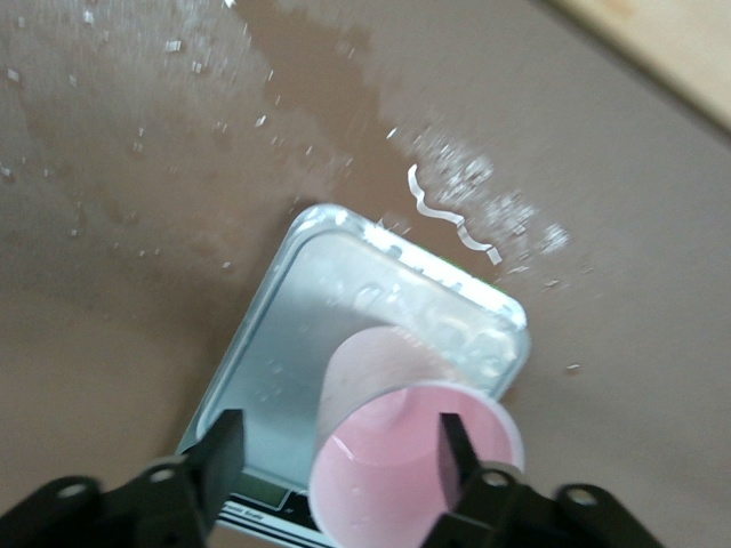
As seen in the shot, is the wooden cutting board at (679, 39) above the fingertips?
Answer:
yes
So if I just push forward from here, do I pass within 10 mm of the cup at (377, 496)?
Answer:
no
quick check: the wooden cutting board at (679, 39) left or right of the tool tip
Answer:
right
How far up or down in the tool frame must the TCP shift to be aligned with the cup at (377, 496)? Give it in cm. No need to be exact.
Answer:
down 3 cm
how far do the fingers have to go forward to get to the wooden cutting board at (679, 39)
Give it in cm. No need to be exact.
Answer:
9 cm
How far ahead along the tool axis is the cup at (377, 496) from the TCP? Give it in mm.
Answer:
17 mm
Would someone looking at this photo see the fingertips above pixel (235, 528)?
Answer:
yes
